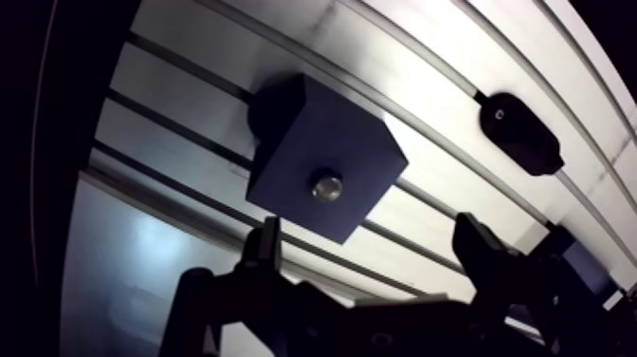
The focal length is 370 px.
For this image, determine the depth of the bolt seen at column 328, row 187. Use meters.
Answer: 0.217 m
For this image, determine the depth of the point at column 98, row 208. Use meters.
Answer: 0.296 m
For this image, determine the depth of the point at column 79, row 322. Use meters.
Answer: 0.387 m
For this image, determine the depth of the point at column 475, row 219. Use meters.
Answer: 0.153 m
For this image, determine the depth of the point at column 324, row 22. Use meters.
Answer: 0.237 m
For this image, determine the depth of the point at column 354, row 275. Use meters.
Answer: 0.362 m
